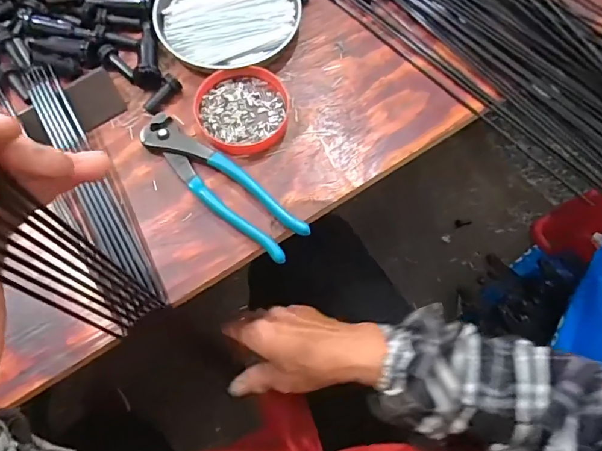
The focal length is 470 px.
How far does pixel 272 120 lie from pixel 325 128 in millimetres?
48

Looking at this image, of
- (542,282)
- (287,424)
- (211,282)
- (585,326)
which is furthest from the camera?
(542,282)

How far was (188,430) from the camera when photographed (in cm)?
109.0

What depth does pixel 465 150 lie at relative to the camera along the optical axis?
118.6 centimetres

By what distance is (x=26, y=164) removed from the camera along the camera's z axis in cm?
18.6

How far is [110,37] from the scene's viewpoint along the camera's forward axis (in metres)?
0.438

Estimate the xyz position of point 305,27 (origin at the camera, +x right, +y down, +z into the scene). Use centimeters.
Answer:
(0.4, -19.1, 45.3)

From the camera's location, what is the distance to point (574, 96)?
16.66 inches

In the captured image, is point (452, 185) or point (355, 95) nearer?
point (355, 95)

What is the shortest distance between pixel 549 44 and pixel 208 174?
33.5 centimetres

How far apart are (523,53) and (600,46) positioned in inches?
2.62

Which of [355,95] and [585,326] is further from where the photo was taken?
[585,326]

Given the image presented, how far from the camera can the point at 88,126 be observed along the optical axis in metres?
0.411

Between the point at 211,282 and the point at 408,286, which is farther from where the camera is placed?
the point at 408,286

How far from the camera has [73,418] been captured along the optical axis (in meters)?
1.022

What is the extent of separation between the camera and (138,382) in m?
1.079

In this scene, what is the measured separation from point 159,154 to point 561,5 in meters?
0.396

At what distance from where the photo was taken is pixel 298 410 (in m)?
0.573

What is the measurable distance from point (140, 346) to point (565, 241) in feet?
3.438

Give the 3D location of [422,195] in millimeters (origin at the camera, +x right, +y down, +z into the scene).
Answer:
(307, -74, 1178)

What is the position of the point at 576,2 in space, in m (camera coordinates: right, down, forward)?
(0.260, -0.210, 0.441)

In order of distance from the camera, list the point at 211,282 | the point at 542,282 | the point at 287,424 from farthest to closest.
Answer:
the point at 542,282
the point at 287,424
the point at 211,282

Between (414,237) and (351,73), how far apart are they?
795 millimetres
